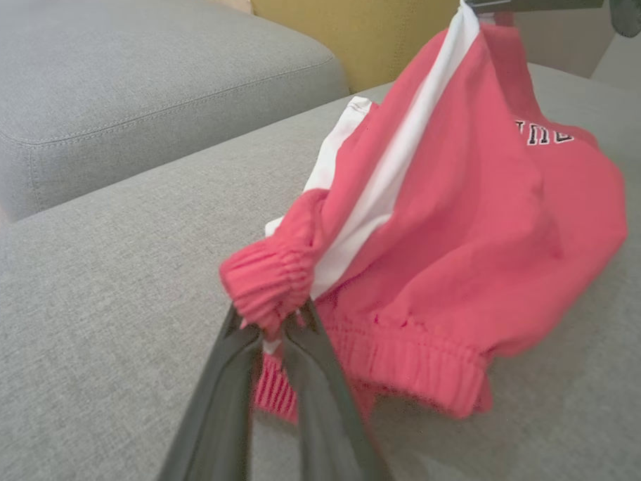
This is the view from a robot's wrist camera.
Using depth, how far is the garment at (453, 217) from pixel (554, 386)? Answer: Looks like 81 mm.
Pixel (375, 292) — depth? Answer: Estimated at 129 mm.
Is pixel (147, 44) in front of the garment at (453, 217), as seen from the camera? Answer: Nope.
Seen from the camera, which is farther off, pixel (554, 386) or pixel (351, 197)? Answer: Farther: pixel (554, 386)
I need the actual distance from pixel (375, 292) to pixel (351, 197), not the on-screen one. Answer: Best guess: 36 mm.
